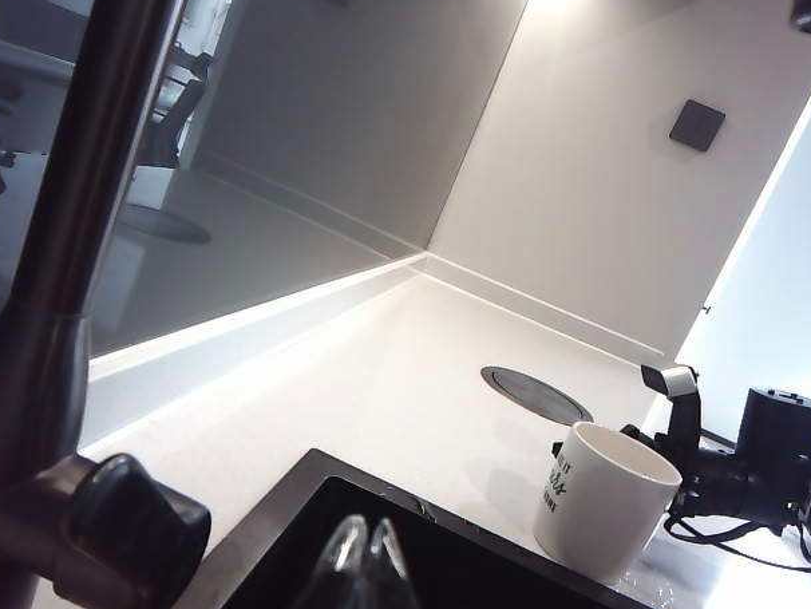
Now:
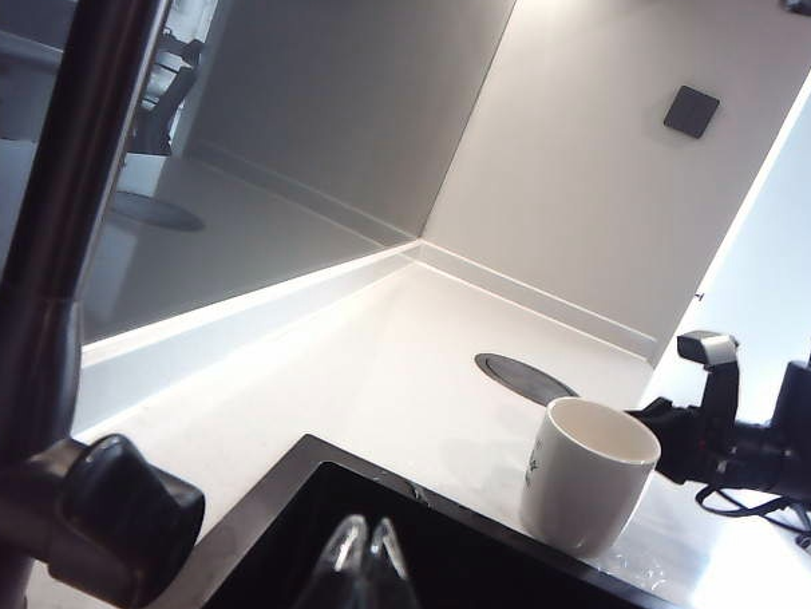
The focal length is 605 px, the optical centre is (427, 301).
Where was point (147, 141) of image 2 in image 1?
[156, 153]
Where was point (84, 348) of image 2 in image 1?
[92, 362]
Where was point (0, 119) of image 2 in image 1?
[10, 132]
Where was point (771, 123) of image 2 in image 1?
[777, 136]
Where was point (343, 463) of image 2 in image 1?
[349, 478]
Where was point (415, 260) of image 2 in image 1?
[421, 272]
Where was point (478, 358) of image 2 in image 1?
[484, 371]
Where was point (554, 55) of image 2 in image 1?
[560, 68]
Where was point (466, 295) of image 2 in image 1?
[471, 307]
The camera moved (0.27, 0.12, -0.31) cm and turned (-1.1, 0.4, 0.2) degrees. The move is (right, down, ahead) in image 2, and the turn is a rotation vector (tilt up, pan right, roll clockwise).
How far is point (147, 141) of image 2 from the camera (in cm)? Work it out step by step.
Same point in image 1: (156, 153)
Lens distortion: small
Without the rotation = (156, 153) rotated by (1.1, -0.4, -0.2) degrees = (149, 141)
Disparity in x = 149 − 147 = 2 px, too small to triangulate
Depth ≈ 37.4 cm
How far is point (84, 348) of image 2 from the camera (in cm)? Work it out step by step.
Same point in image 1: (92, 362)
Lens distortion: small
Without the rotation = (92, 362) rotated by (1.1, -0.4, -0.2) degrees = (87, 352)
Disparity in y = 352 − 348 = 4 px, too small to triangulate
Depth ≈ 36.5 cm
